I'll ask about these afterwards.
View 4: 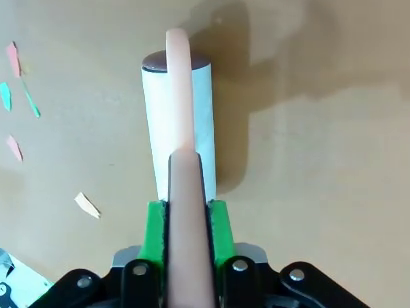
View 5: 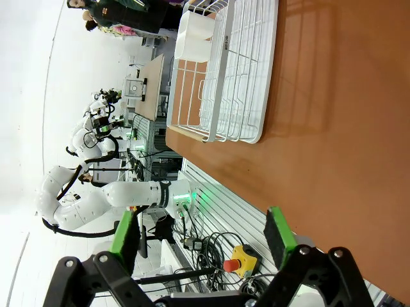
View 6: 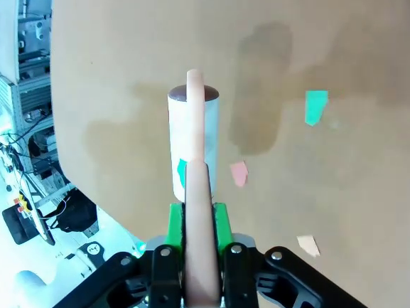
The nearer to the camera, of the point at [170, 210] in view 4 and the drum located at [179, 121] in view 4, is the point at [170, 210] in view 4.
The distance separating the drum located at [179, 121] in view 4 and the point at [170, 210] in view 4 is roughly 0.048m.
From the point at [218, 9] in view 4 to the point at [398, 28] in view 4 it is 0.104m.
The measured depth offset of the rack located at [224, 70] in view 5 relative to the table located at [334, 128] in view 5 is 0.082m.
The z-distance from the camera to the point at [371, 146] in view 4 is 0.192m.
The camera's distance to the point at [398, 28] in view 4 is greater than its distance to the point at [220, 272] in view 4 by 0.040m.
